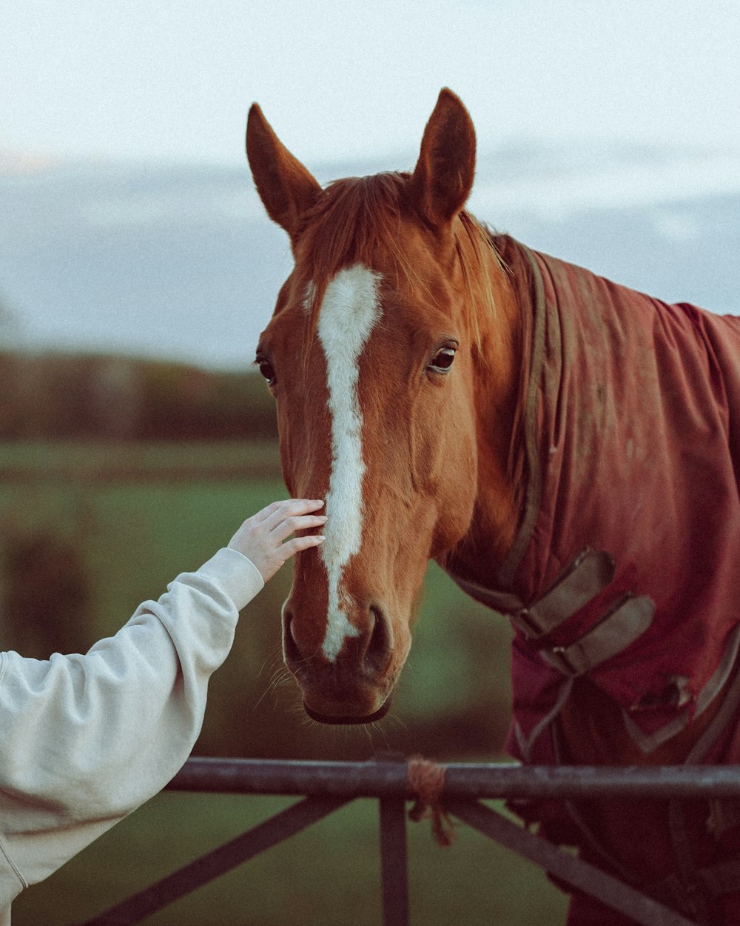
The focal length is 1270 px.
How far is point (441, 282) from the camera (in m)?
1.476
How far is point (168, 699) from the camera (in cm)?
116.9
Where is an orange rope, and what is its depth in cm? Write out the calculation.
Location: (429, 798)
Endpoints: (416, 755), (444, 845)
Apparent size = √((444 − 416)² + (845 − 755)²) = 94 px
Actual size ≈ 11.0 cm
Distance = focal length × actual size ÷ apparent size = 1270 × 11.0 ÷ 94 = 148.6 cm
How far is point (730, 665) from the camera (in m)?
1.514
